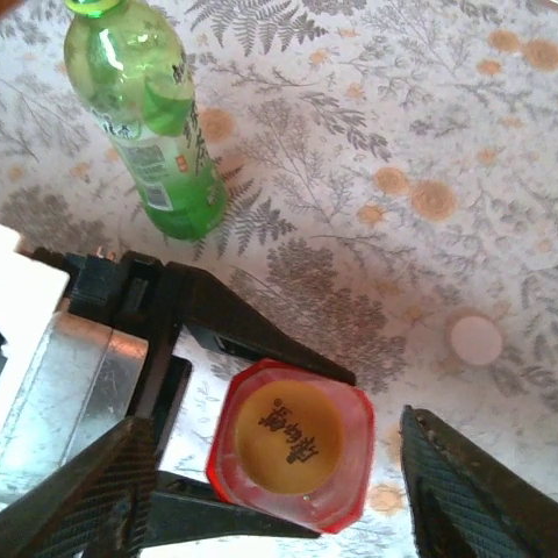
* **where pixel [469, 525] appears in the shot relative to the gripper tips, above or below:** below
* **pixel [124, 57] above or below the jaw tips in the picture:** above
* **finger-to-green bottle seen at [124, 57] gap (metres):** 0.210
